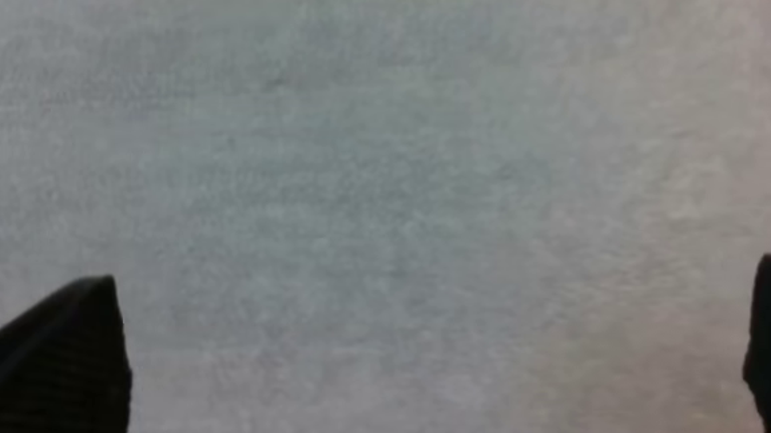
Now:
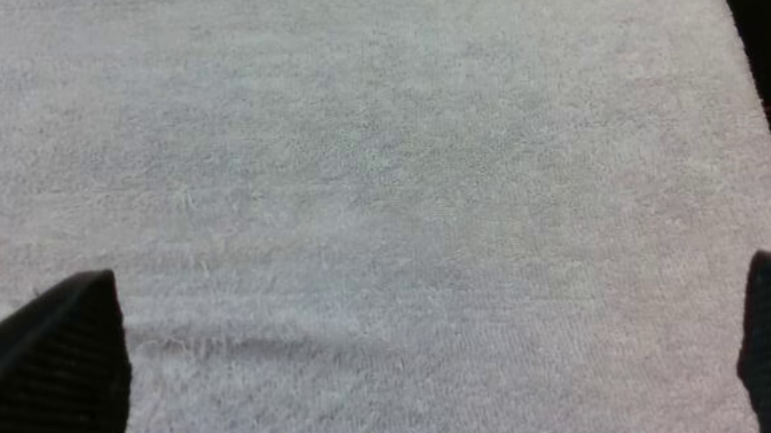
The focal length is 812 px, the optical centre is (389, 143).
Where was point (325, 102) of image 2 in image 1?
[351, 239]
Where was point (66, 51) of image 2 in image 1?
[90, 162]
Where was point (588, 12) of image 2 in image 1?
[636, 120]
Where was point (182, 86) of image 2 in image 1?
[206, 212]
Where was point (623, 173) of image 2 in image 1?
[662, 353]
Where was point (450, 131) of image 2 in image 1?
[481, 286]
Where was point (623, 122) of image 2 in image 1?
[666, 281]
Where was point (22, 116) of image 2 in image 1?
[53, 249]
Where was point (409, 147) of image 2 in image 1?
[437, 306]
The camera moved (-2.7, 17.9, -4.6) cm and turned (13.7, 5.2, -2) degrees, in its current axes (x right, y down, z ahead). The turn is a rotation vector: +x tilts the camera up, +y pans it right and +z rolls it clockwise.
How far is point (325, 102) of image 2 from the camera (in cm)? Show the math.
Same point in image 1: (351, 239)
Lens distortion: small
Corrected for the turn = (351, 239) rotated by (-13.7, -5.2, 2) degrees = (265, 445)
Parallax in y = 445 − 102 = 343 px
Pixels from centre = 445 − 143 = 302 px
Depth = (focal length × move down − pixels from centre × move ahead) / parallax = (812 × 17.9 − 302 × (-4.6)) / 343 = (14534.8 − (-1389.2)) / 343 = 15924 / 343 = 46.4 cm
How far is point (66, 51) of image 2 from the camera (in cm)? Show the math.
Same point in image 1: (90, 162)
Lens distortion: small
Corrected for the turn = (90, 162) rotated by (-13.7, -5.2, 2) degrees = (-13, 353)
Parallax in y = 353 − 51 = 302 px
Pixels from centre = 353 − 143 = 210 px
Depth = (focal length × move down − pixels from centre × move ahead) / parallax = (812 × 17.9 − 210 × (-4.6)) / 302 = (14534.8 − (-966)) / 302 = 15500.8 / 302 = 51.3 cm
